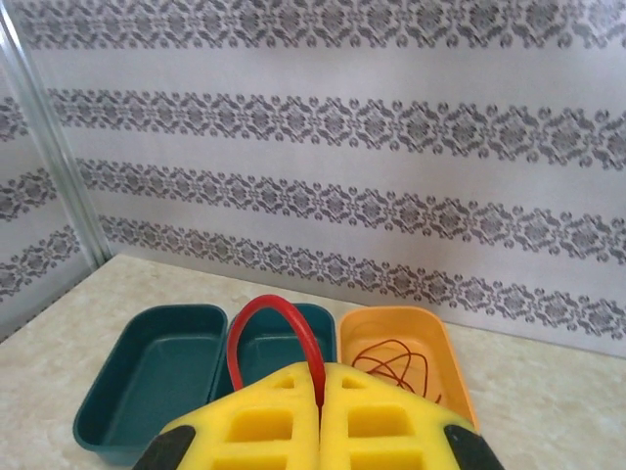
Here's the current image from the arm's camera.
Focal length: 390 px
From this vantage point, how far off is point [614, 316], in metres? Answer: Point [614, 316] sits about 0.566 metres away.
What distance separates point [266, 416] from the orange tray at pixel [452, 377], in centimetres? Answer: I'd say 52.2 centimetres.
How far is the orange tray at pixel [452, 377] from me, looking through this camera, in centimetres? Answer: About 52.7 centimetres.
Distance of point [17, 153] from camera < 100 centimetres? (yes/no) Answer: yes
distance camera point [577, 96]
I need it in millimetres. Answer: Estimated at 441 millimetres.
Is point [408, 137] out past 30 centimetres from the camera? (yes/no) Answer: yes
